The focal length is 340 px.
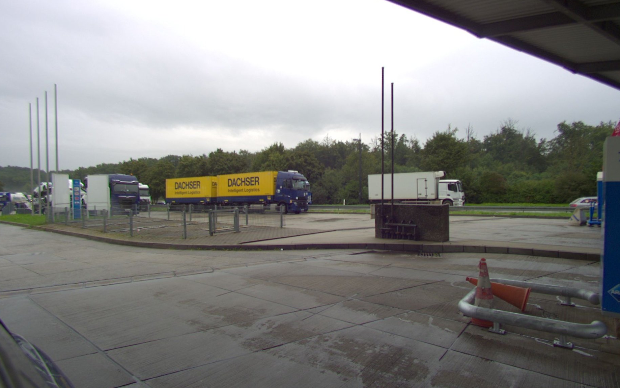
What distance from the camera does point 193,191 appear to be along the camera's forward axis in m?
37.7

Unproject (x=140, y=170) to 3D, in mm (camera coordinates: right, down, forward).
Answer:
(-37636, -5056, 74665)

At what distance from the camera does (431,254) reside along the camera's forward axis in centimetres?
899

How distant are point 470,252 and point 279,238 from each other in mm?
5642

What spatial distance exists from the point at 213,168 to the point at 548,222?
2047 inches

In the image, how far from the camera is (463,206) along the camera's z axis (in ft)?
113

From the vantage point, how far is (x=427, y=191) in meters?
35.7

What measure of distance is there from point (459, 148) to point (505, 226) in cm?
2926

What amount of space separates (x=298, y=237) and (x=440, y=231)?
14.7 ft

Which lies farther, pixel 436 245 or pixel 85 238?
pixel 85 238

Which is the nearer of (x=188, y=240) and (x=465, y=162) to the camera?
(x=188, y=240)

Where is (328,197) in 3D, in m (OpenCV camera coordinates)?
(2.87, 0.48, 53.50)

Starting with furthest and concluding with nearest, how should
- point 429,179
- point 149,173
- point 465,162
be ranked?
point 149,173, point 465,162, point 429,179

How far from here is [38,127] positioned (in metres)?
28.3

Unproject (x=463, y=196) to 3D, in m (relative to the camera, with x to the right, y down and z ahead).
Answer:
(15.97, 0.23, 35.04)

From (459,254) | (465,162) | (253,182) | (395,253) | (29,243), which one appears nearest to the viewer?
(459,254)

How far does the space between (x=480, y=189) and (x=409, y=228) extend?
36372 millimetres

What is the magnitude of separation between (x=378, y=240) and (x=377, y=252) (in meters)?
0.99

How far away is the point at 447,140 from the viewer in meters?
44.1

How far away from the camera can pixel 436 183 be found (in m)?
35.7

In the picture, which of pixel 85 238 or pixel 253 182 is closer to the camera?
pixel 85 238

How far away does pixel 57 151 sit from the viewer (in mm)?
25178

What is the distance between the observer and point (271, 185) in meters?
31.7
